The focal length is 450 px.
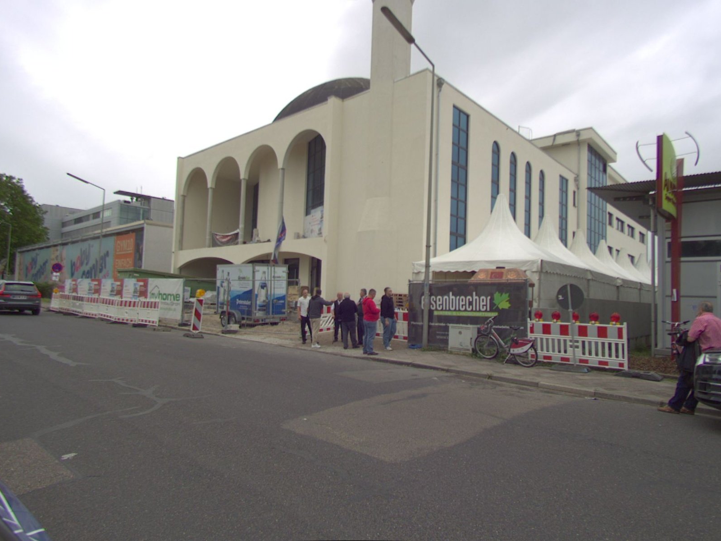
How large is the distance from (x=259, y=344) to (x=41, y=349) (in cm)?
558

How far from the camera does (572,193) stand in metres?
36.1

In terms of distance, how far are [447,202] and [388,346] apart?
11065 millimetres

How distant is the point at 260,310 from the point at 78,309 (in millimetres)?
11625

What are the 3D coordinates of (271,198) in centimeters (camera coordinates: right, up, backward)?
(-597, 476, -3028)

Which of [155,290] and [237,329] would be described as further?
[155,290]

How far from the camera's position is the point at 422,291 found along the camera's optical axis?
13.1m

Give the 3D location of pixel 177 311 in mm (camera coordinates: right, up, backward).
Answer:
(-7941, -1709, -19393)

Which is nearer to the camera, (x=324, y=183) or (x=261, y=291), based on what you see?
(x=261, y=291)

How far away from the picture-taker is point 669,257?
13.6 m

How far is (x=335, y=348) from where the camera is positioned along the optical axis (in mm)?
13517

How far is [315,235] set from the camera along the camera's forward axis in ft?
87.7

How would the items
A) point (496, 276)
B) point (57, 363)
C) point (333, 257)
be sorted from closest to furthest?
point (57, 363), point (496, 276), point (333, 257)

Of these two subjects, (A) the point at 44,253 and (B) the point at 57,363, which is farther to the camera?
(A) the point at 44,253

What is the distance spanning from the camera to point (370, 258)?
70.1 ft

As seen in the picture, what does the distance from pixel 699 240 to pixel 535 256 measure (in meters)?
4.47

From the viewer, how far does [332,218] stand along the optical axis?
2377 cm

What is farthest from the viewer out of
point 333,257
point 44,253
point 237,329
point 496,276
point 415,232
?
point 44,253

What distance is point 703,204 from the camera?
43.0 feet

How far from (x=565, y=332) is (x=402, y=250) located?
11162 mm

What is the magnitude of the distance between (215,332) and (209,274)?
823 inches

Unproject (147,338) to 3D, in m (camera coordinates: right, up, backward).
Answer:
(-6.39, -1.99, -13.40)

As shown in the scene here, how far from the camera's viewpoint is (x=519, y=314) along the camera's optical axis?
1162 cm
